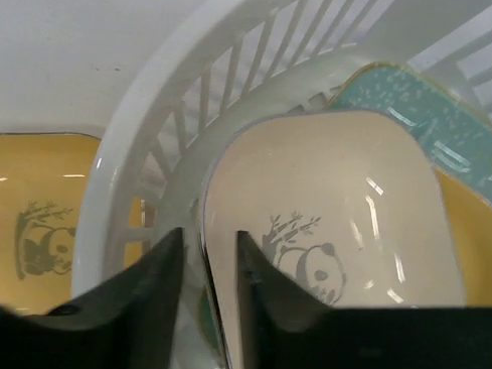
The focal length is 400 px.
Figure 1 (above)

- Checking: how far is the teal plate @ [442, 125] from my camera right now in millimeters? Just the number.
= 253
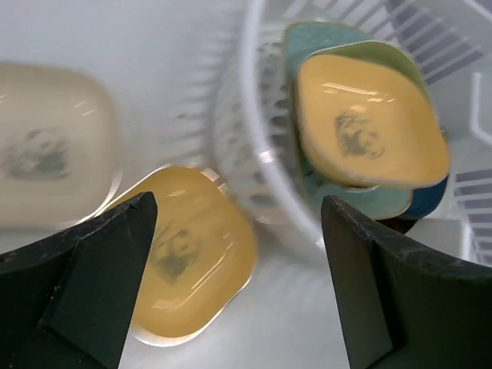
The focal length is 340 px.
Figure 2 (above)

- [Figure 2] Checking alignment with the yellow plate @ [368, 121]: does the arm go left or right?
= right
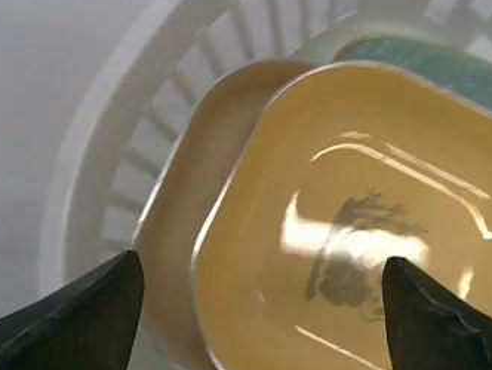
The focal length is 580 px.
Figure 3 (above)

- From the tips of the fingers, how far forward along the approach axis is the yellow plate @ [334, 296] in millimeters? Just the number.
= 47
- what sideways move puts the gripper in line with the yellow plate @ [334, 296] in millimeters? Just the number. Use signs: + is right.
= +27
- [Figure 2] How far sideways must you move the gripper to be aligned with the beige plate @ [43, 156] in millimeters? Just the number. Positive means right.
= -188
